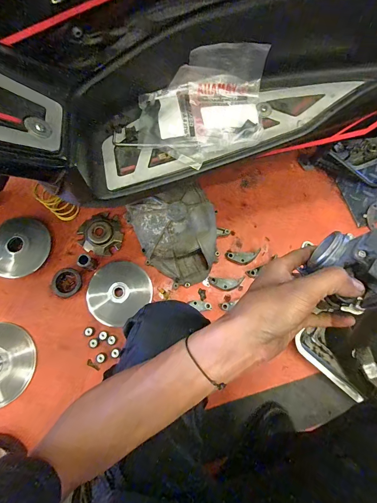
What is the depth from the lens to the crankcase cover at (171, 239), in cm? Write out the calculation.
Opposite edges: (161, 192), (201, 282)
Physical size across the line of sight ≈ 24.1 cm
Apparent size = √((201 − 161)² + (282 − 192)²) = 98 px
Focal length ≈ 260 px
Distance = focal length × physical size / apparent size = 260 × 24.1 / 98 = 63.9 cm
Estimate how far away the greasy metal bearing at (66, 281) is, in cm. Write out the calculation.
Opposite edges: (51, 283), (82, 283)
Physical size across the line of sight ≈ 7.5 cm
Apparent size = 82 − 51 = 31 px
Distance = focal length × physical size / apparent size = 260 × 7.5 / 31 = 62.9 cm
